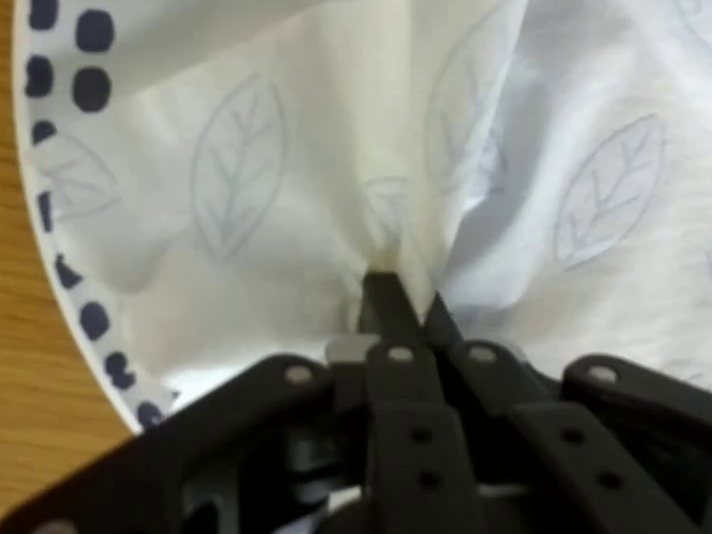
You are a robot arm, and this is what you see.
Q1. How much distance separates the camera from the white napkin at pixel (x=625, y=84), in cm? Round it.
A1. Somewhere near 17 cm.

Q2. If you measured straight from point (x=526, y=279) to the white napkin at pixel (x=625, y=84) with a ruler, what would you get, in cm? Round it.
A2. 5 cm or so.

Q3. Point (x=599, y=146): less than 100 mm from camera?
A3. no

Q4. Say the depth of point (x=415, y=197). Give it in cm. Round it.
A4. It's about 16 cm away.

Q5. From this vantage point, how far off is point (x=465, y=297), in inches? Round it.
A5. Estimated at 7 in.

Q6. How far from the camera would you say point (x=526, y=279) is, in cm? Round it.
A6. The depth is 18 cm.

